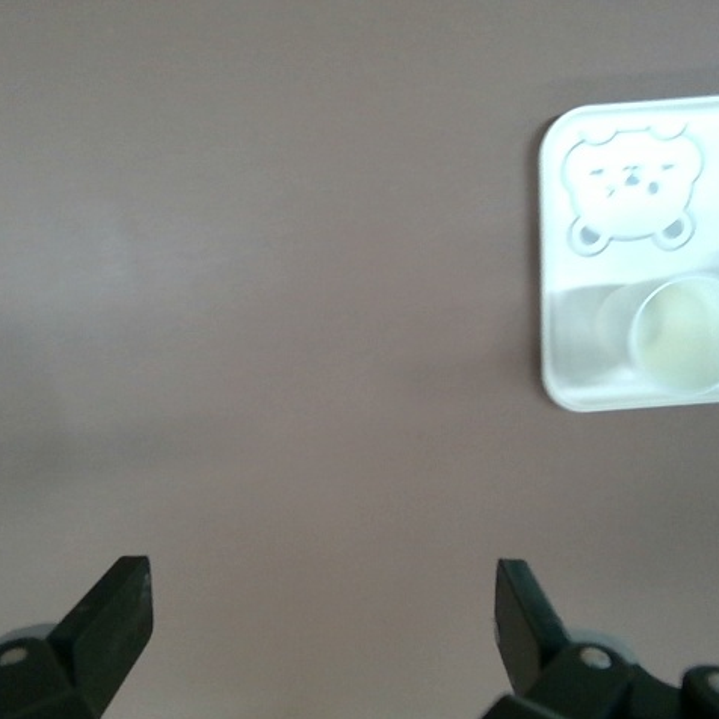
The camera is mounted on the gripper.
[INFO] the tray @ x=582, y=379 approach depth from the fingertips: 29.1 centimetres.
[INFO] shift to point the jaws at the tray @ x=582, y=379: Right: 18.2 centimetres, then up: 2.9 centimetres.
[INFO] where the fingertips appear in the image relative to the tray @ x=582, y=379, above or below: Below.
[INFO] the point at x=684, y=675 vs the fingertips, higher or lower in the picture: Lower.
